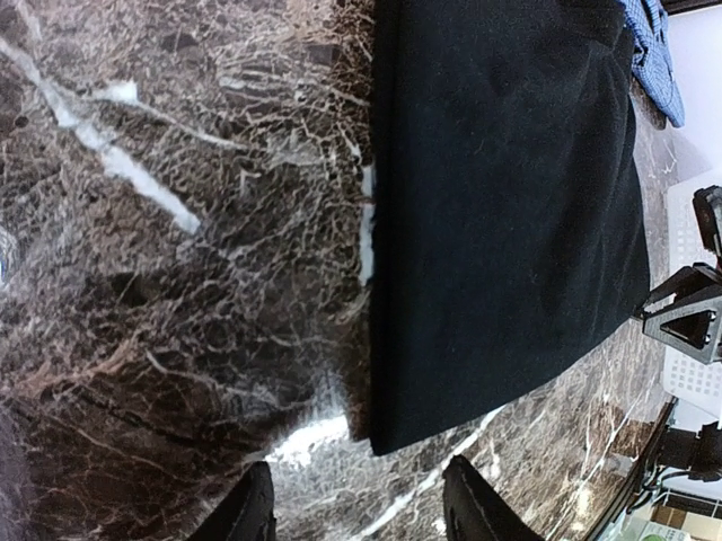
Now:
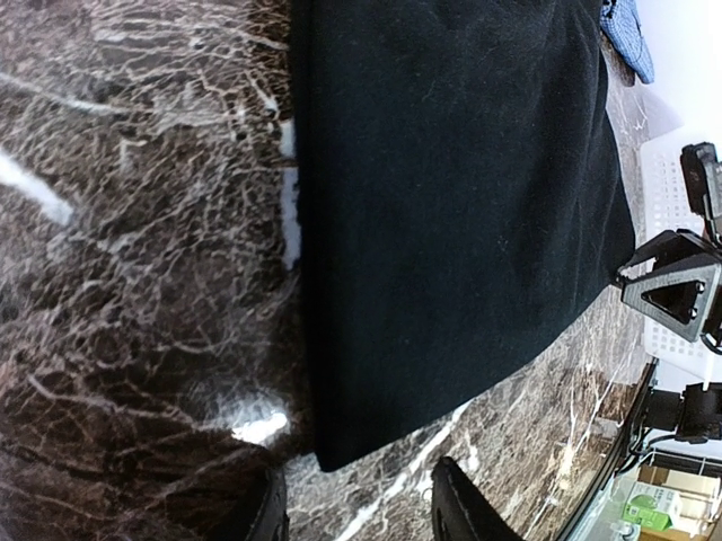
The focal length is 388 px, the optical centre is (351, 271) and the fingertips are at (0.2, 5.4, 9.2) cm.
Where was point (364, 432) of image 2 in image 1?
[411, 423]
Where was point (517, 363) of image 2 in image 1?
[539, 379]
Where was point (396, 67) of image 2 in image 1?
[456, 127]
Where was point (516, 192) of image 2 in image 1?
[546, 233]
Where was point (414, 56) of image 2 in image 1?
[470, 119]
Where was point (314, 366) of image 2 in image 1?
[375, 365]
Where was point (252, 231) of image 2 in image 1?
[337, 253]
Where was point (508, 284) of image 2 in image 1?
[535, 311]
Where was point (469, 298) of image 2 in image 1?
[504, 319]
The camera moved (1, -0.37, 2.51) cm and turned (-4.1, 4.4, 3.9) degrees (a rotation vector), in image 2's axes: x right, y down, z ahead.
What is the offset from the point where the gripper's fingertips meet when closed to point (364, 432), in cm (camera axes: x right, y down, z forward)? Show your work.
Match in image 1: (411, 423)
Lens distortion: small
With the camera's turn undone = (411, 423) rotated by (4.1, -4.4, -3.9) degrees = (389, 387)
Parallax in y = 387 - 432 = -45 px
Pixels from centre = 387 - 271 = 116 px
Depth = (focal length * move down - pixels from centre * move ahead) / parallax = (388 * (-0.37) - 116 * 2.51) / (-45) = (-143.56 - 291.16) / (-45) = -434.72 / (-45) = 9.7 cm
Right of the camera ~ 0.4 cm
Down from the camera ~ 4.3 cm
From the fingertips = (right, down, depth) - fingertips = (0.4, 4.3, 9.7) - (0.2, 5.4, 9.2) = (0.2, -1.1, 0.5) cm
Would closing now pinch that exact spot? maybe
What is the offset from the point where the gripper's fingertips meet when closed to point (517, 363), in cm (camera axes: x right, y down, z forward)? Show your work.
Match in image 1: (539, 379)
Lens distortion: too large to triangulate
Depth ~ 15.6 cm
Right of the camera ~ 7.3 cm
Down from the camera ~ 4.0 cm
From the fingertips = (right, down, depth) - fingertips = (7.3, 4.0, 15.6) - (0.2, 5.4, 9.2) = (7.1, -1.4, 6.4) cm
Would closing now pinch that exact spot? no
